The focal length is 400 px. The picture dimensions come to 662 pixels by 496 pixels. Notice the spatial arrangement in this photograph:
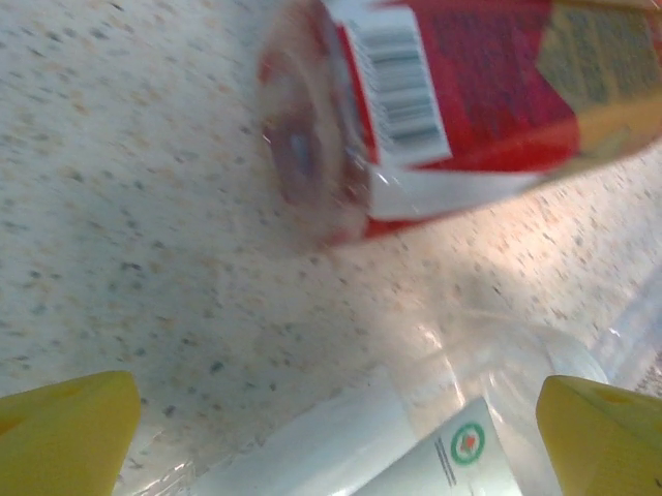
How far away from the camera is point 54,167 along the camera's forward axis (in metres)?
0.119

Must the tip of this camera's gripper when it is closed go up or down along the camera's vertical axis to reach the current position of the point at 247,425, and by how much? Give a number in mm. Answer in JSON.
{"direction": "down", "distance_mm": 25}

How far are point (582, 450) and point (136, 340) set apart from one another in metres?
0.119

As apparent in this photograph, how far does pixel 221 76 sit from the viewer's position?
5.51 inches

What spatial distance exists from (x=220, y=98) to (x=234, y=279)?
63 mm

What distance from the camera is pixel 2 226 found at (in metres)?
0.114

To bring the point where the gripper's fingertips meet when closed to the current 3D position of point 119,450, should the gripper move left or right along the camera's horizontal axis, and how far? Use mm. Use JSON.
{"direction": "left", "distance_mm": 48}

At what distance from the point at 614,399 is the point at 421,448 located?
0.317 ft

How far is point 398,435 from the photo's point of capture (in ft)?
0.504

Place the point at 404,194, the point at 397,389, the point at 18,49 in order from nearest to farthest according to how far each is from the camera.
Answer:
1. the point at 404,194
2. the point at 18,49
3. the point at 397,389

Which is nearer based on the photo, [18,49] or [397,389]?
[18,49]

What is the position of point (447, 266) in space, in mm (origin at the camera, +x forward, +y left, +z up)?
(168, -49, -8)

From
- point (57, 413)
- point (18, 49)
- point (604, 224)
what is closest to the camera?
point (57, 413)

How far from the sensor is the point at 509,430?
173mm

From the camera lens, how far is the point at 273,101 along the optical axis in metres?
0.122

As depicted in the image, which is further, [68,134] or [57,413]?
[68,134]

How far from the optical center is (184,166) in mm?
133

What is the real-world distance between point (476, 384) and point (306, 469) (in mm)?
78

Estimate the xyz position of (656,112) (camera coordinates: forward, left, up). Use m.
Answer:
(0.131, -0.107, 0.044)

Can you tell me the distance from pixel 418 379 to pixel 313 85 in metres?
0.118

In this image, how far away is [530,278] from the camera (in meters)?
0.184

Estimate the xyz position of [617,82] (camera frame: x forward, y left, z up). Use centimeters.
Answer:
(11.8, -8.5, 4.9)

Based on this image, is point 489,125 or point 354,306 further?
point 354,306

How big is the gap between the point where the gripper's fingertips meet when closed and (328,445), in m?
0.062

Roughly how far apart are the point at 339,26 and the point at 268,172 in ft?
0.218

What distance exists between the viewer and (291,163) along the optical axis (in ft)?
0.396

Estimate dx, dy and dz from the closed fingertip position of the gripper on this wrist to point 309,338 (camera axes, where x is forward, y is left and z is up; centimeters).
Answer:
(5.1, 0.9, 0.2)
